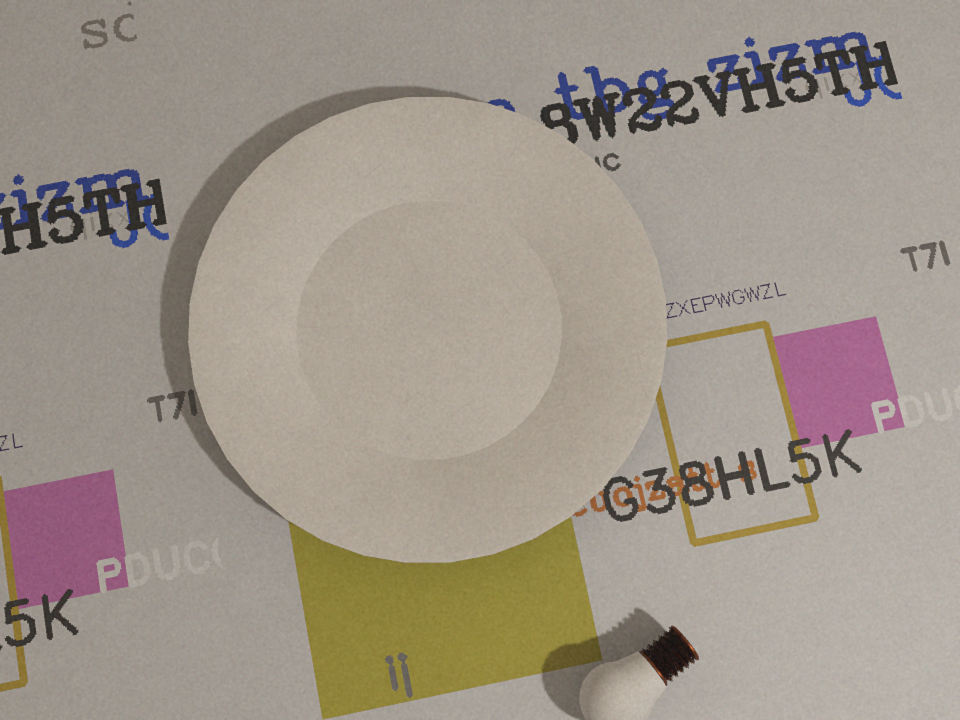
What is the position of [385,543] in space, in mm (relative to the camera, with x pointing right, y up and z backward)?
(-37, -71, -473)

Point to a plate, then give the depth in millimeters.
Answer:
[427,329], 502 millimeters

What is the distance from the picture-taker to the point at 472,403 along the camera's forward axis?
0.496 meters

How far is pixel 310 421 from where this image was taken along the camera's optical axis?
491mm

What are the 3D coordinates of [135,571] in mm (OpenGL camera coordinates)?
(-138, -85, -486)

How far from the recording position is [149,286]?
0.509 metres

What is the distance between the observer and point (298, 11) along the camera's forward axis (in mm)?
534

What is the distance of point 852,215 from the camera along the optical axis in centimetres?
51.8

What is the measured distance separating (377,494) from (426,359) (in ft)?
0.195

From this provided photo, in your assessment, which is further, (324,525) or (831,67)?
(831,67)

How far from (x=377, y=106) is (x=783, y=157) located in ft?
0.575

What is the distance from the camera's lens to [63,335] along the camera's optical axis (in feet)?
1.654

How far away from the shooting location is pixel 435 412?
19.50 inches

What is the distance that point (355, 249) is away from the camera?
508 mm

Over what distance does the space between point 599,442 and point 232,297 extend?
0.524 feet

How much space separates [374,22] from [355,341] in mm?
144

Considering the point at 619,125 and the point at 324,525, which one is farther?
the point at 619,125
